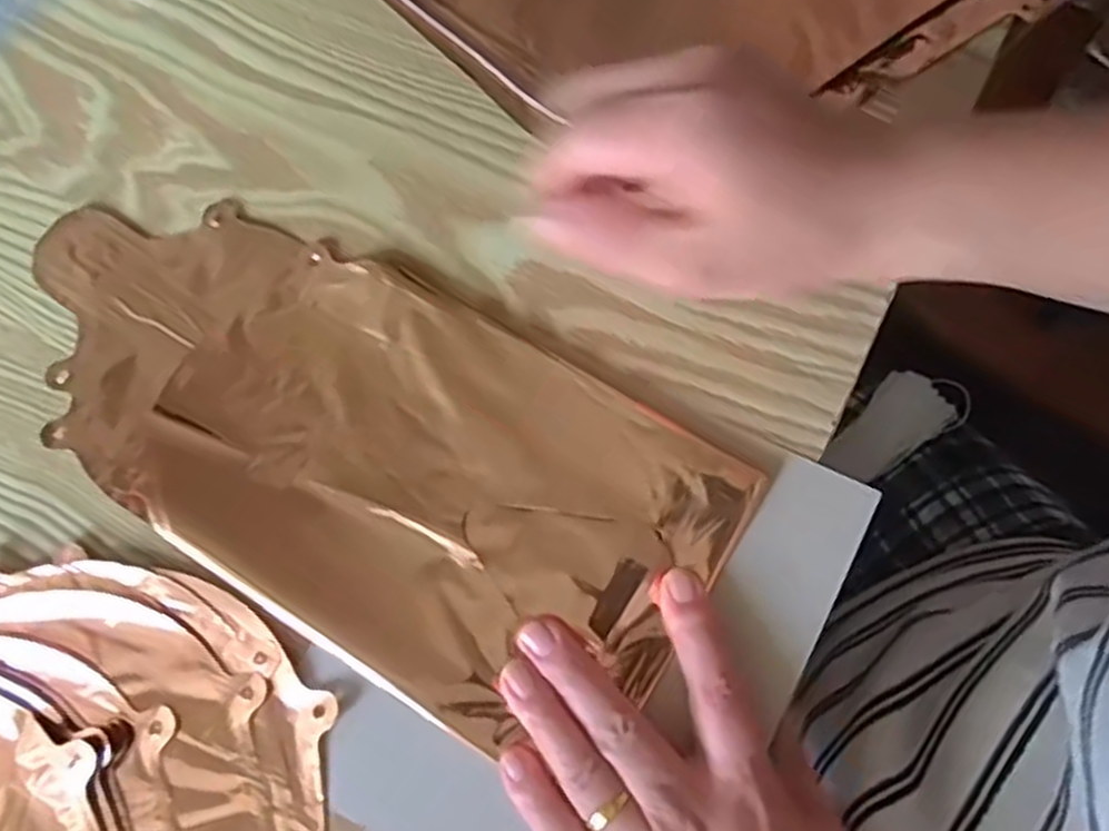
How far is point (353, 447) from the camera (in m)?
0.332
